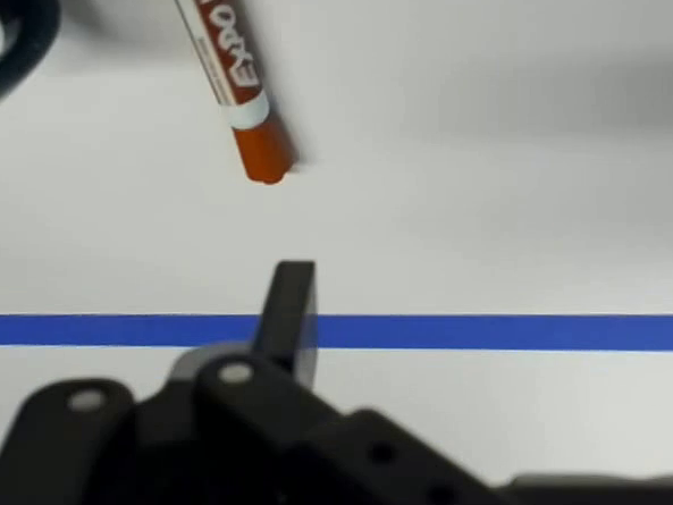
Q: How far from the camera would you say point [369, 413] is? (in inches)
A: 3.9 in
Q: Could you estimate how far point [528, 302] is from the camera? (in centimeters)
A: 35.0 cm
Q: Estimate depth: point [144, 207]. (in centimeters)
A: 35.5 cm
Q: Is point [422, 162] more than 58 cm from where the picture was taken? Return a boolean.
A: false
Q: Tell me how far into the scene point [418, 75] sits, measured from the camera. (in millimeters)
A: 283 mm
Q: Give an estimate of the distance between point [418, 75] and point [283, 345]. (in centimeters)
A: 17.6 cm
